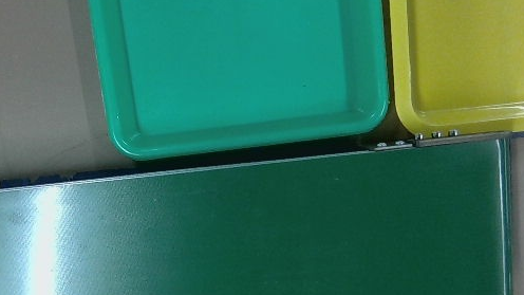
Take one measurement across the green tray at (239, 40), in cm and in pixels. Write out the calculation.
Real span ≈ 25.1 cm
Opposite edges: (96, 48), (382, 25)
Span in pixels = √((382 − 96)² + (48 − 25)²) = 287 px
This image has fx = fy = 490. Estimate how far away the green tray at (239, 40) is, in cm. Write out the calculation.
Depth = focal length × real span / span in pixels = 490 × 25.1 / 287 = 42.9 cm
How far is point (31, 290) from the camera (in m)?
0.42
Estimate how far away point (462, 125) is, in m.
0.44
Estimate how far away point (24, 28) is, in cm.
45.6
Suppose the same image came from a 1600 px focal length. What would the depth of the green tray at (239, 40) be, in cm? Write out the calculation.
Depth = focal length × real span / span in pixels = 1600 × 25.1 / 287 = 139.9 cm
